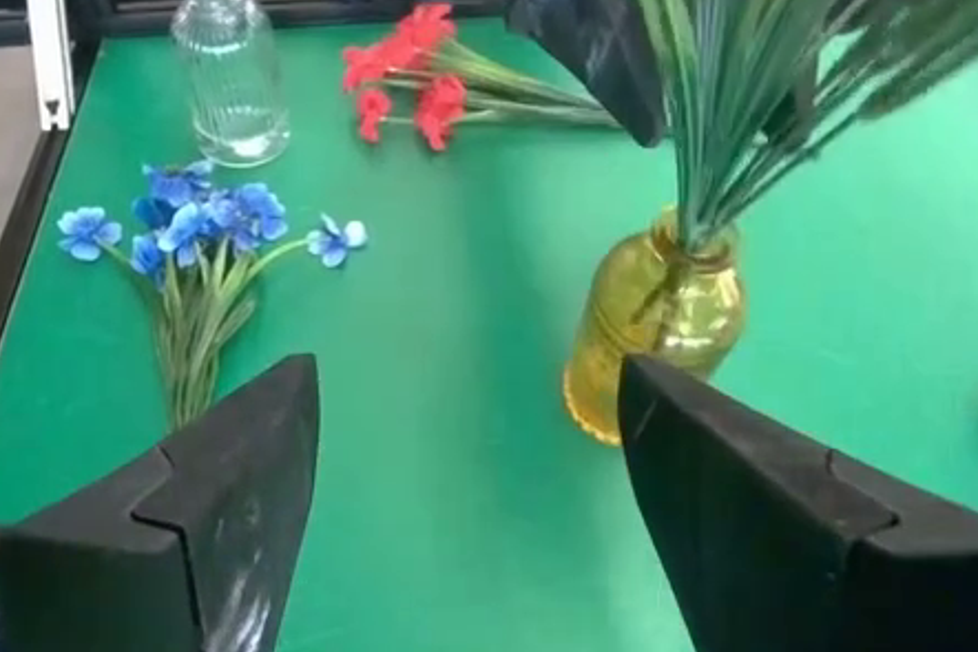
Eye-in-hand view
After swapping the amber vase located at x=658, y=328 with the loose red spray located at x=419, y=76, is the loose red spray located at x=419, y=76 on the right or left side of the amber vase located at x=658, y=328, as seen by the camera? right
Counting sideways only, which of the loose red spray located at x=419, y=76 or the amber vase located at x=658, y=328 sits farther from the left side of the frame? the amber vase
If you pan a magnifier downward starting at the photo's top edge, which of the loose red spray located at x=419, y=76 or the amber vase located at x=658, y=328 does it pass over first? the loose red spray
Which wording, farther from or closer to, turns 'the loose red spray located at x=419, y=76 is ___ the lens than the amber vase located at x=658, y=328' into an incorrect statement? closer to
